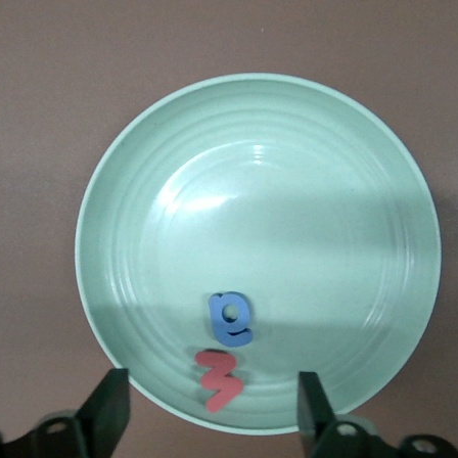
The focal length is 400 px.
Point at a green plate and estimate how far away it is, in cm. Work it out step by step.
Position in the image: (259, 186)
Edges: (86, 311), (428, 193)
Apparent size = sqrt((428 - 86)**2 + (311 - 193)**2) = 362 px
True size ~ 19.8 cm
Depth = focal length * true size / apparent size = 400 * 19.8 / 362 = 21.9 cm
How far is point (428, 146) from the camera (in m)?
0.224
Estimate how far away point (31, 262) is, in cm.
25.4
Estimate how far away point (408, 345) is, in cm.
21.4
